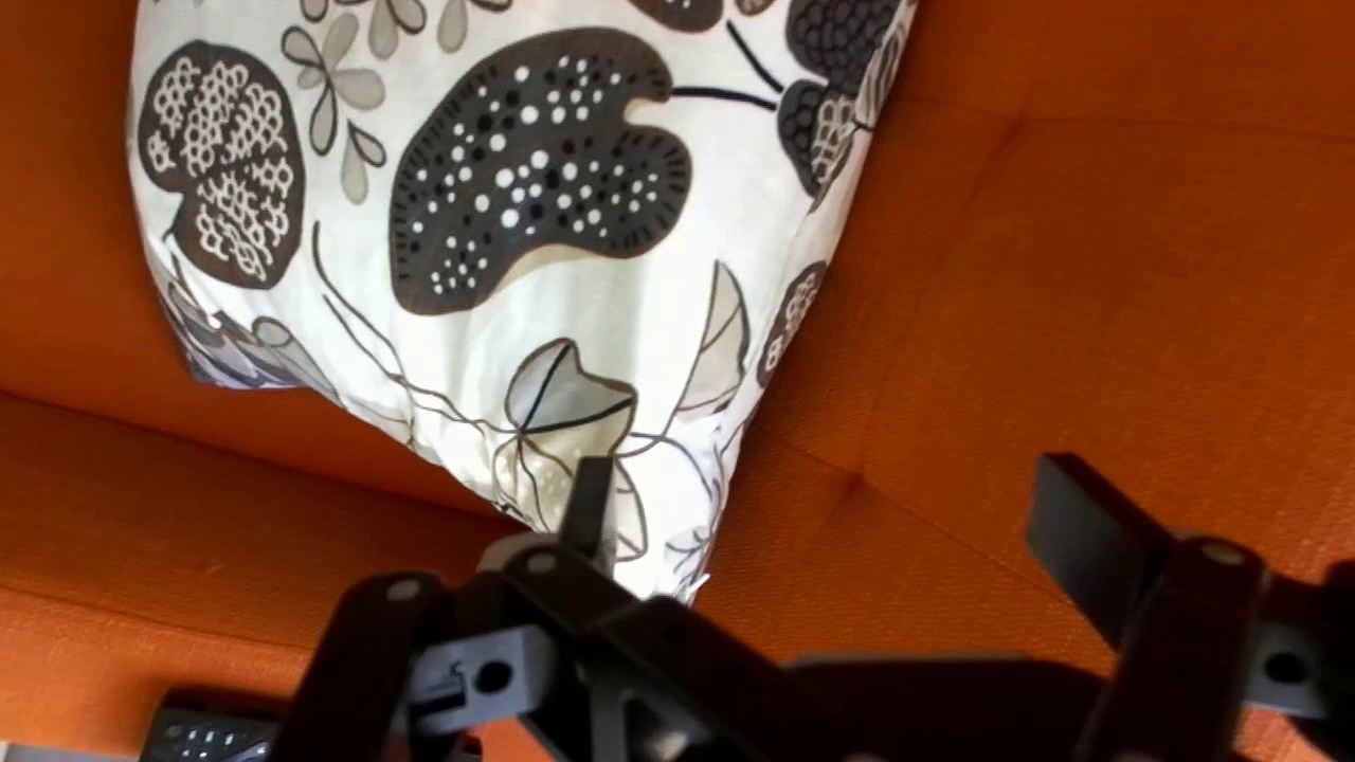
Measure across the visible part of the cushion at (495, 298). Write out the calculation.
Real span ≈ 37.0 cm
Endpoints: (161, 298), (812, 298)
Apparent span = 812 − 161 = 651 px
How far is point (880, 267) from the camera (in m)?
0.392
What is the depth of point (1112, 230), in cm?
30.5
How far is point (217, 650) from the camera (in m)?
0.391
